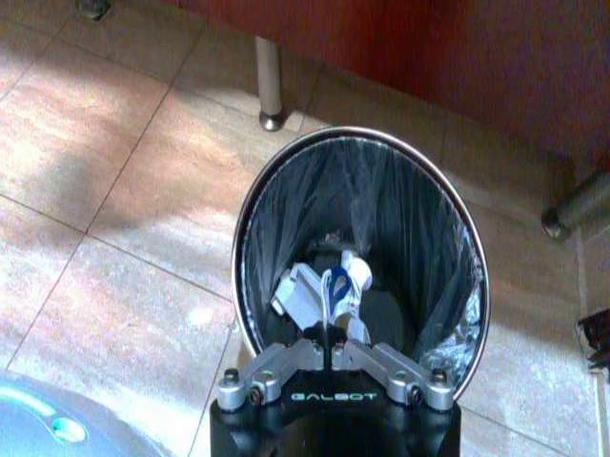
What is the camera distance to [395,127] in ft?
2.301

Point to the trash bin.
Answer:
(447, 214)

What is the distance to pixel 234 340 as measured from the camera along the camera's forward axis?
53.4 cm

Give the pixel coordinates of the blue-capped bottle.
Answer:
[335,284]

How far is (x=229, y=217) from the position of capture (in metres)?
0.603
